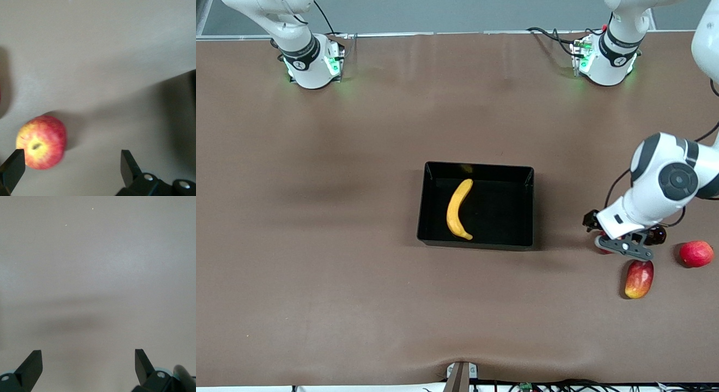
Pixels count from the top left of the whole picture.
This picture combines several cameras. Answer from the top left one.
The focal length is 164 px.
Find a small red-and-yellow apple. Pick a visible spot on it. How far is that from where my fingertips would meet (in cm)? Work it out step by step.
Where the fingertips would meet: at (72, 158), depth: about 16.4 cm
Small red-and-yellow apple: at (41, 141), depth: about 20.7 cm
Ahead = object depth - fingertip depth = 20.7 - 16.4 = 4.3 cm
Right of the fingertips: about -4.2 cm
Down from the fingertips: about -0.5 cm
Straight-line distance = sqrt(ahead^2 + right^2 + down^2) = sqrt(4.3^2 + (-4.2)^2 + (-0.5)^2) = 6.0 cm
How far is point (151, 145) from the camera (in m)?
0.27
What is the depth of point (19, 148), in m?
0.21
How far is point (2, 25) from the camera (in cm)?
25.4
